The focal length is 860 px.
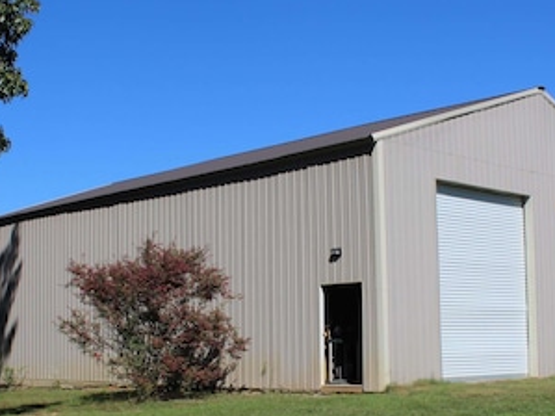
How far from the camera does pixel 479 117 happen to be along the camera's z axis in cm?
1936

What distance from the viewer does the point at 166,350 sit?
53.6 feet

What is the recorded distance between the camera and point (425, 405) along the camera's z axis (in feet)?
41.3

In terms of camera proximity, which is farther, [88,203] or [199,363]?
[88,203]

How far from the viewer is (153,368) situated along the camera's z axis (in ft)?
52.9

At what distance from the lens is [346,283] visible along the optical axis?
1687 centimetres

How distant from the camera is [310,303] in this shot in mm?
17392

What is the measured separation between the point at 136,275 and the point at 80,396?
13.0 ft

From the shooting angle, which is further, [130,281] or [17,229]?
[17,229]

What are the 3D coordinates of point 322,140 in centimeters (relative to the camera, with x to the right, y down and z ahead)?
(110, -166, 2145)

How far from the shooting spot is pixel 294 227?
1794 centimetres

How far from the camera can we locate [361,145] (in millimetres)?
16750

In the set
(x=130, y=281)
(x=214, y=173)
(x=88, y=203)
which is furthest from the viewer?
(x=88, y=203)

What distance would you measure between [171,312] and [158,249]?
1487 mm

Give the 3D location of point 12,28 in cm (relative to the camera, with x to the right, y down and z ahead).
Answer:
(-384, -257, 1259)

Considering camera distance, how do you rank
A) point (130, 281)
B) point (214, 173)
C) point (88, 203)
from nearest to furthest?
point (130, 281)
point (214, 173)
point (88, 203)

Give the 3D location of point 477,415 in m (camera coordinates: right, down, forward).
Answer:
(2.62, 2.70, 11.06)

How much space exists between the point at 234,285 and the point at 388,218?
13.8 feet

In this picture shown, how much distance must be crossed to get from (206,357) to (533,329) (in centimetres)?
777

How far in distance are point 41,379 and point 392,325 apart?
1217 cm

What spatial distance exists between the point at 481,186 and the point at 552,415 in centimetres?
907

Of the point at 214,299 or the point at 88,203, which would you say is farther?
the point at 88,203

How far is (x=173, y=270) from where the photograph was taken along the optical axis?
54.5 ft
